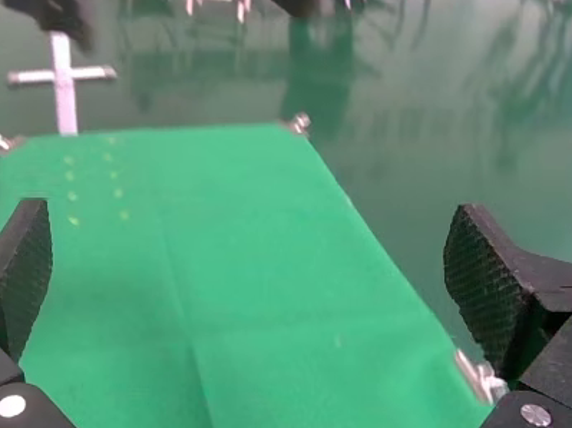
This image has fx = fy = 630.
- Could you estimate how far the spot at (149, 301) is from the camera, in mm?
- About 826 mm
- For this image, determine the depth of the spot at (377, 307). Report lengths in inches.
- About 33.4 in
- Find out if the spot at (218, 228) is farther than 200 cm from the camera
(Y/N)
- N
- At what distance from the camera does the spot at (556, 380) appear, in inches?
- About 3.8 in
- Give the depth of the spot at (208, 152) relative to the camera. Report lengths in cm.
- About 113.0 cm
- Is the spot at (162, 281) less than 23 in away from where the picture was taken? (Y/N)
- N
